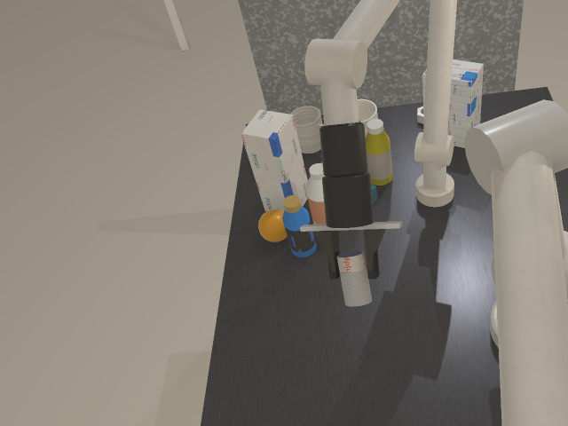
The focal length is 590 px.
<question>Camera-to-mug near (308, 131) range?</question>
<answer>124 cm.</answer>
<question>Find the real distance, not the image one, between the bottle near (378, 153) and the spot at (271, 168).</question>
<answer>roughly 21 cm</answer>
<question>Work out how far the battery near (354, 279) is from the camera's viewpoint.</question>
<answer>About 71 cm.</answer>
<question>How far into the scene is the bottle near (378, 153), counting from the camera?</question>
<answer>It's 112 cm away.</answer>
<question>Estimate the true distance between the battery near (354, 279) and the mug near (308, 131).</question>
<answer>It comes to 59 cm.</answer>
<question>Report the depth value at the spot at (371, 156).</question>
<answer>Estimated at 113 cm.</answer>
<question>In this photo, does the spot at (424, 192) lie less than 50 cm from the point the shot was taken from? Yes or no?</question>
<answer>No</answer>
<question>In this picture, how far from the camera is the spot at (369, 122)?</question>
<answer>Roughly 110 cm from the viewpoint.</answer>
